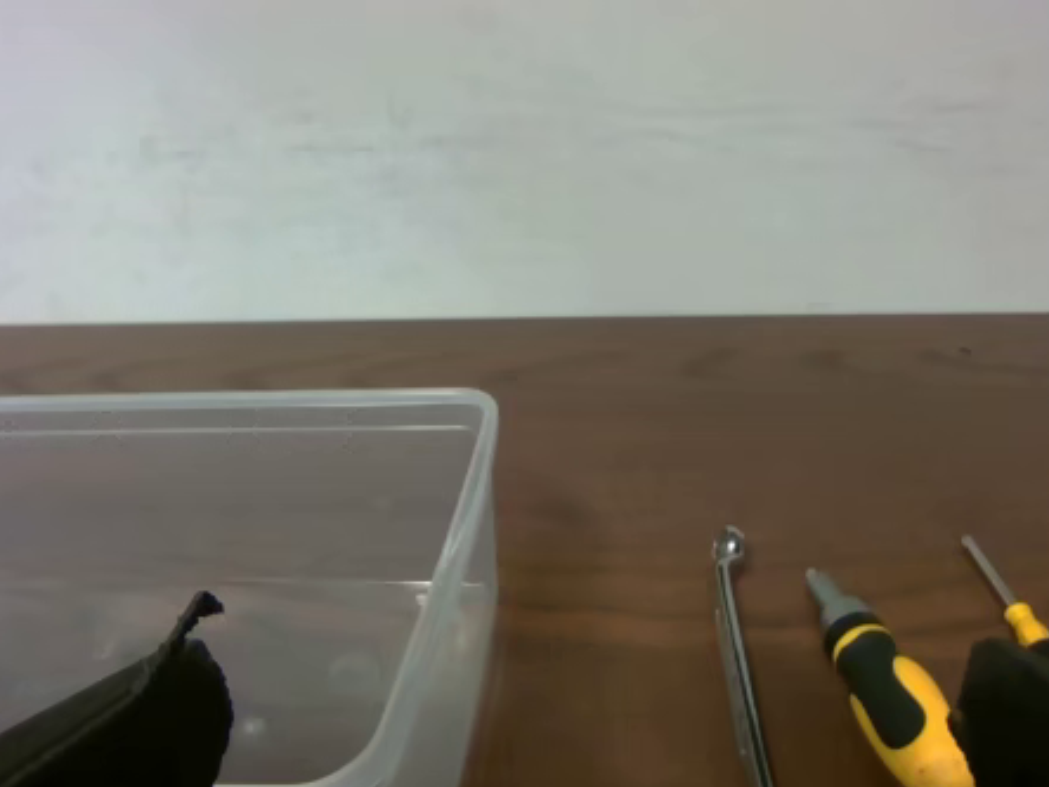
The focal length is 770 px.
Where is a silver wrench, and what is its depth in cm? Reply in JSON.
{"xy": [731, 542], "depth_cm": 37.1}
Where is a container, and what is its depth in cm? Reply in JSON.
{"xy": [81, 506], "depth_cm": 34.8}
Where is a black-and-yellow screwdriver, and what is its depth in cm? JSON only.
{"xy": [901, 705], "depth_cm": 25.3}
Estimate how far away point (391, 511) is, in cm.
33.9
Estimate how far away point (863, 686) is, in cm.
26.9
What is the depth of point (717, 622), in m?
0.329
